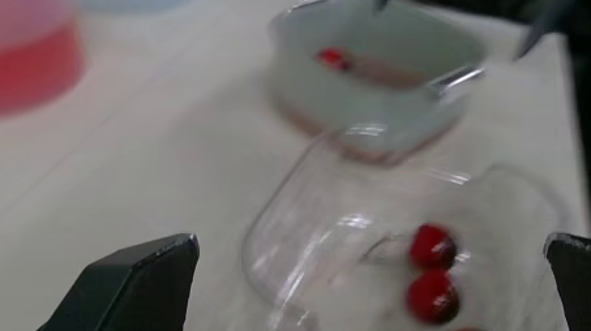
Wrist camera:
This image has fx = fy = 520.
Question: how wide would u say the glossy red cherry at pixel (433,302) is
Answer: The width across the glossy red cherry at pixel (433,302) works out to 0.030 m.

